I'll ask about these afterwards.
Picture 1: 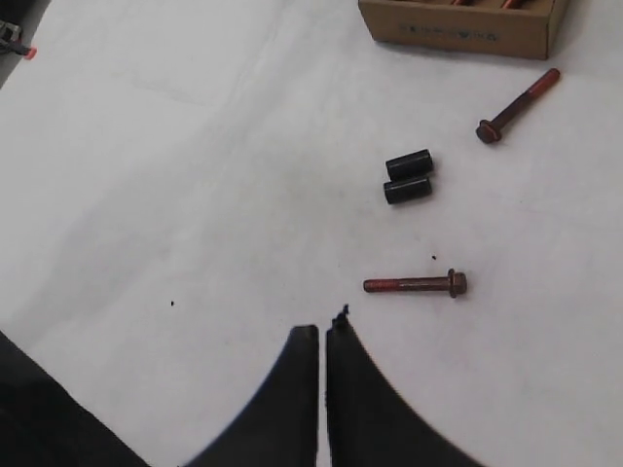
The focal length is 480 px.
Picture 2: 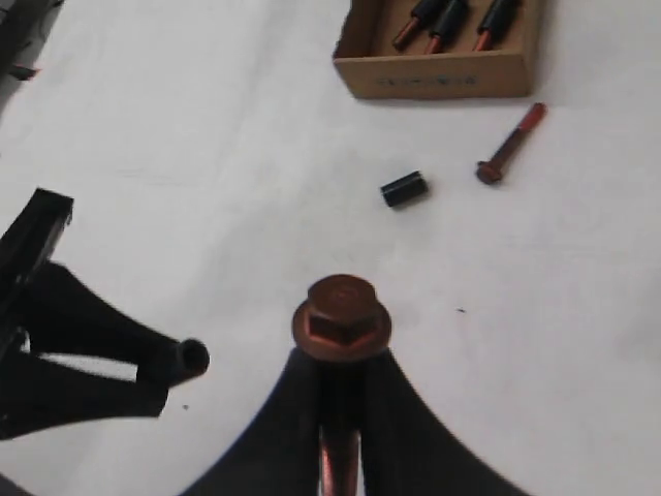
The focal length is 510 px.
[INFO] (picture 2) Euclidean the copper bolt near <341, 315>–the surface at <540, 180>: 12.8 inches
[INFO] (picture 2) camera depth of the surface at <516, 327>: 13.4 inches
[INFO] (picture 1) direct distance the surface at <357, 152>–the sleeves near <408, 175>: 2.4 inches
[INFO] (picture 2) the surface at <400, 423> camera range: 3.3 inches
